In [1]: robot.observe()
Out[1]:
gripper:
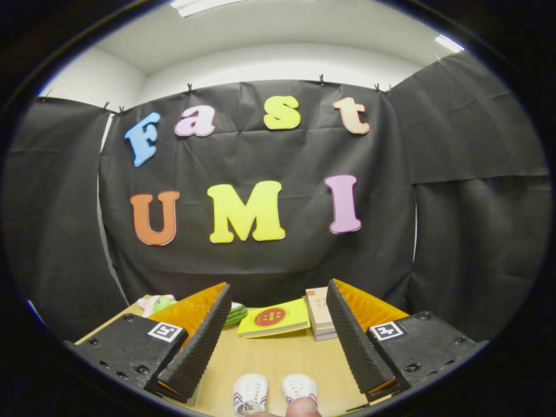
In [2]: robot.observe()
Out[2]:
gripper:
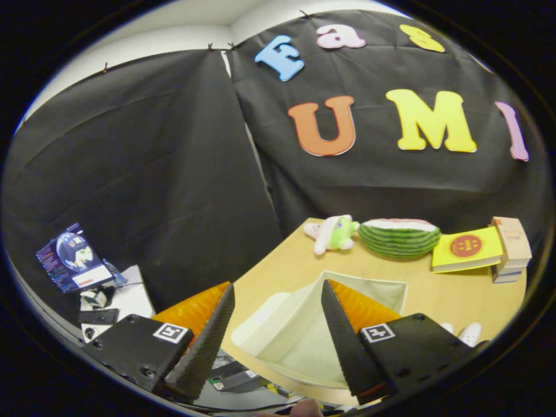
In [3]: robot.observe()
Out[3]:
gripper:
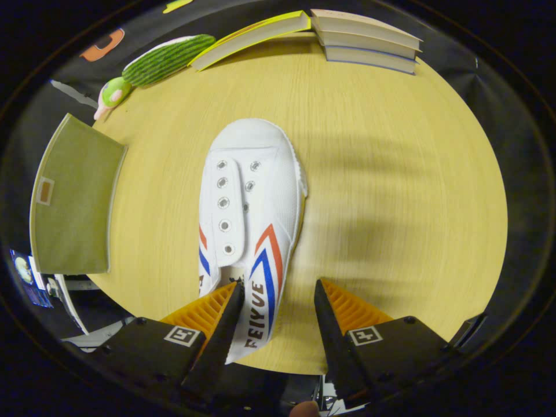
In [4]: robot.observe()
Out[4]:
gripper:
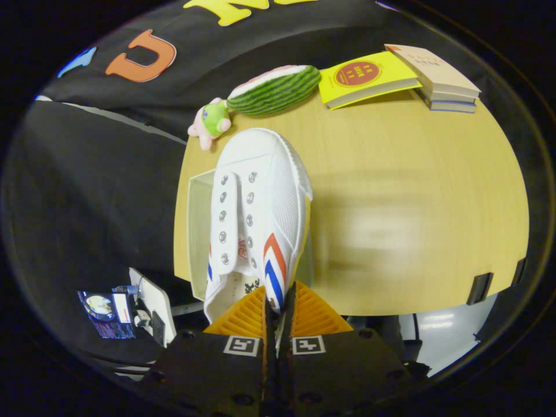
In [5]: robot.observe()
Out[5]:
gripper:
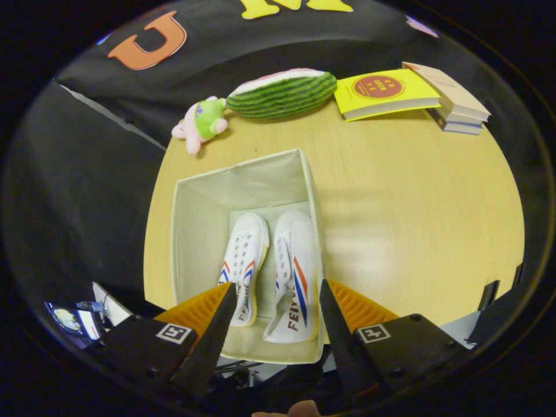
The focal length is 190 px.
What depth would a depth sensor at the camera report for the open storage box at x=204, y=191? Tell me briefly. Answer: Close to 282 millimetres.
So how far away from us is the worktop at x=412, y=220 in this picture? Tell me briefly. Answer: 266 millimetres from the camera.
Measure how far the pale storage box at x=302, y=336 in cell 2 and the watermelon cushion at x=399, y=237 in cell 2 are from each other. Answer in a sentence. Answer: I get 434 millimetres.
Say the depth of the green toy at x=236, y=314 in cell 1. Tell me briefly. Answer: 594 millimetres from the camera.
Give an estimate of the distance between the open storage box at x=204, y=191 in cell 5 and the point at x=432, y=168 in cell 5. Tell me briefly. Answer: Around 446 millimetres.
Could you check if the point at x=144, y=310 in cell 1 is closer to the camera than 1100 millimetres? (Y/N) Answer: Y.
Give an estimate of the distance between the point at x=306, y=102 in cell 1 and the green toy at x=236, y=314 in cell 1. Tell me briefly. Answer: Straight line: 1195 millimetres.
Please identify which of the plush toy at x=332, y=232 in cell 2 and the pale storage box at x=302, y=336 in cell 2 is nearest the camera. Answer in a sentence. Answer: The pale storage box is nearer.
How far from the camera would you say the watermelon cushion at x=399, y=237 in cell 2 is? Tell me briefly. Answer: Looks like 486 millimetres.
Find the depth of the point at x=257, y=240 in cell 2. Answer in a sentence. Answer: I'd estimate 1079 millimetres.
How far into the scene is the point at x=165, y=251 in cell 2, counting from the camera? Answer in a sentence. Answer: I'd estimate 783 millimetres.
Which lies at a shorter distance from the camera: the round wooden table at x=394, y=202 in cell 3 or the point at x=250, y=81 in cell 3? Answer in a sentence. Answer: The round wooden table at x=394, y=202 in cell 3 is closest.
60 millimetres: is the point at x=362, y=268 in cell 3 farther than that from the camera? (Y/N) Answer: Y.
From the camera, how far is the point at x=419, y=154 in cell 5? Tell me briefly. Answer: About 301 millimetres from the camera.
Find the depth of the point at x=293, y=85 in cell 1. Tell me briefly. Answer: Roughly 835 millimetres.
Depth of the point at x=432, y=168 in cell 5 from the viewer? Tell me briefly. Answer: About 282 millimetres.
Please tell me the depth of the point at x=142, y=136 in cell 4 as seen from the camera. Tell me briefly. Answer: Maybe 750 millimetres.
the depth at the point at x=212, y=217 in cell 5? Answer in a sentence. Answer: I'd say 319 millimetres.
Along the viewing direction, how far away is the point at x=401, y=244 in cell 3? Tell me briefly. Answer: Looks like 140 millimetres.
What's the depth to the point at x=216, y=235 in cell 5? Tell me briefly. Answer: About 322 millimetres from the camera.
